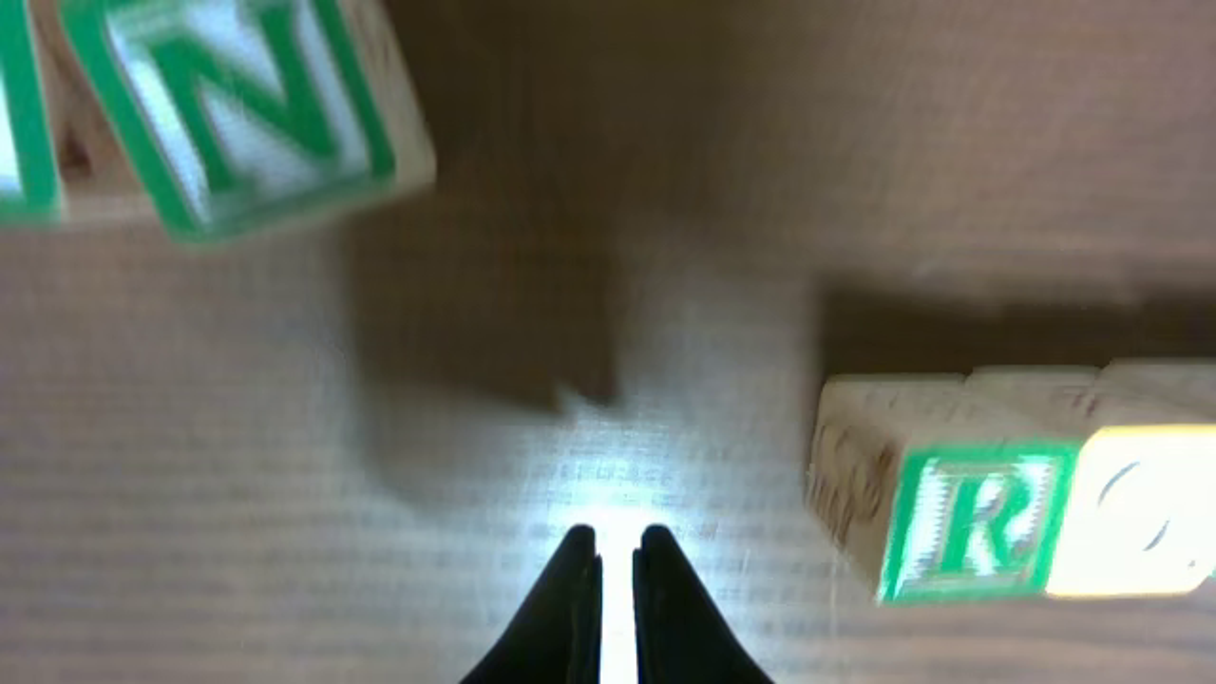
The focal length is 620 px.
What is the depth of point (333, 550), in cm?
12.0
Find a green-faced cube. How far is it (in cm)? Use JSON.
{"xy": [230, 82], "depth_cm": 7.0}
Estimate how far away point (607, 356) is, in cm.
11.5
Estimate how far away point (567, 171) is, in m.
0.106
